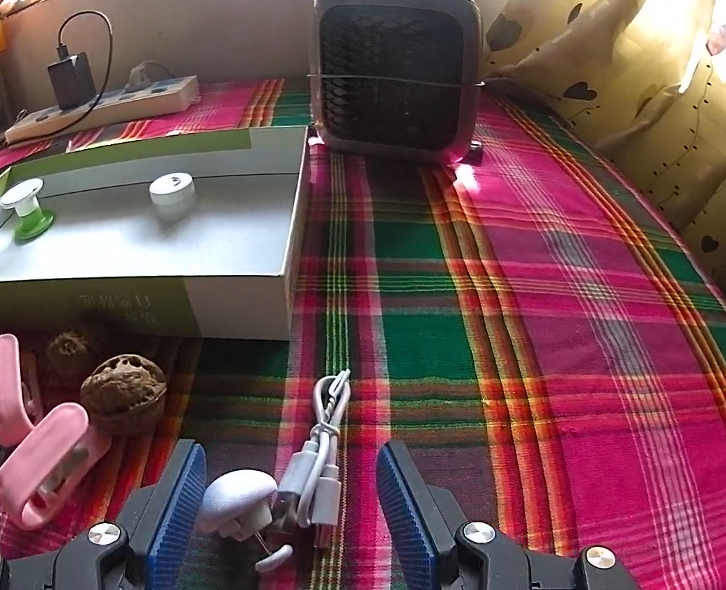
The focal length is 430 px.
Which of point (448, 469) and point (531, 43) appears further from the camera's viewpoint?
point (531, 43)

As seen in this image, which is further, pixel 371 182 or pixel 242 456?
pixel 371 182

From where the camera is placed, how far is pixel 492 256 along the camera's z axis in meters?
0.228

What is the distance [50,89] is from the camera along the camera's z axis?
0.499 metres

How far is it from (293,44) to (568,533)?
1.904 ft

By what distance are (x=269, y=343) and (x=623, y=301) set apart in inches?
7.51

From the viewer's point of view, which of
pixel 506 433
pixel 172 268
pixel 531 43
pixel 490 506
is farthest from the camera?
pixel 531 43

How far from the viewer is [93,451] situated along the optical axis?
4.73 inches

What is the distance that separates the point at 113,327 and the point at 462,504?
6.17 inches

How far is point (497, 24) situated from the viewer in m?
0.425

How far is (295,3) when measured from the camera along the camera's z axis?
462 millimetres

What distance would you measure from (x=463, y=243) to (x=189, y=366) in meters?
0.156

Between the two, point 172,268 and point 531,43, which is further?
point 531,43

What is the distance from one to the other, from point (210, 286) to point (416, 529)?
0.111 meters

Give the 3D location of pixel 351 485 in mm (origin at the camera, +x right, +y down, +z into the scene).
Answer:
(-2, 62, 130)

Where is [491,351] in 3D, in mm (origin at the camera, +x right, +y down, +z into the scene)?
(55, 23, 177)

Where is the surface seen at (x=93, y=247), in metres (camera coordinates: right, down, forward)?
(-0.156, -0.032, 0.216)

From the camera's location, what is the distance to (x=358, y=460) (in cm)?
13.7

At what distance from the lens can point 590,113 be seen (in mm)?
482

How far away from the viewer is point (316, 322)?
18.3 centimetres

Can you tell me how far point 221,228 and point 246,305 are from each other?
0.090m

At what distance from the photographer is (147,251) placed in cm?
21.4

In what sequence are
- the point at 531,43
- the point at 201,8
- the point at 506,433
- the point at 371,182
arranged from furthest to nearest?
the point at 201,8 → the point at 531,43 → the point at 371,182 → the point at 506,433
